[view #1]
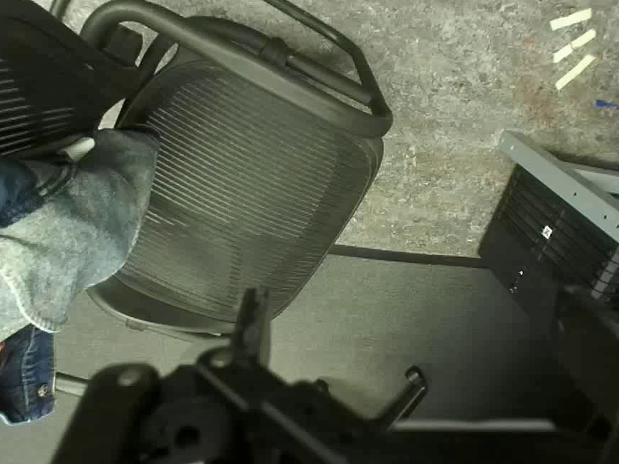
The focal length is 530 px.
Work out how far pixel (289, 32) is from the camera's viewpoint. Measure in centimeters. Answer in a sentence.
It's 122.5 centimeters away.
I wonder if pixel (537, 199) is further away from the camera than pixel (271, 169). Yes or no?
yes
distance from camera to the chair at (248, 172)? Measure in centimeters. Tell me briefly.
Approximately 94.5 centimeters.
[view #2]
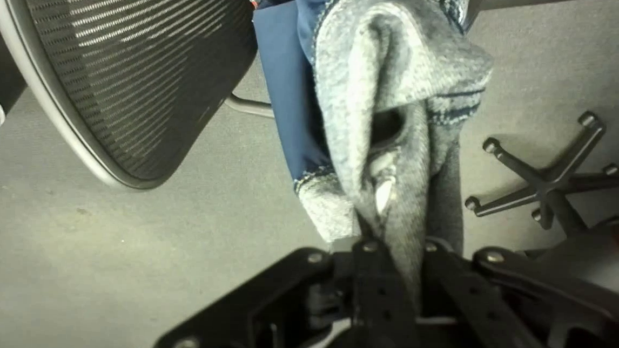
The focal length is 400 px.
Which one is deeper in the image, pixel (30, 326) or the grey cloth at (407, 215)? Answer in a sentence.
Pixel (30, 326) is more distant.
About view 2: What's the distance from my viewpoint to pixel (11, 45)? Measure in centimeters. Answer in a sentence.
I'd estimate 30.6 centimeters.
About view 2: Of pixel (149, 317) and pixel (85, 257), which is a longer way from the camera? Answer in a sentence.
My answer is pixel (149, 317).
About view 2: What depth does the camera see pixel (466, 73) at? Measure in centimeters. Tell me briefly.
Roughly 12.9 centimeters.
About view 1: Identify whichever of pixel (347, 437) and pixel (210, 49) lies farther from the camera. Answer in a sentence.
The more distant is pixel (210, 49).
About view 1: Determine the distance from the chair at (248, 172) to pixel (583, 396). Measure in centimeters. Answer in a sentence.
I get 179.8 centimeters.
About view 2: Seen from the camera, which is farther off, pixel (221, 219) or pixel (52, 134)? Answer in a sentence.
Pixel (221, 219) lies farther out.
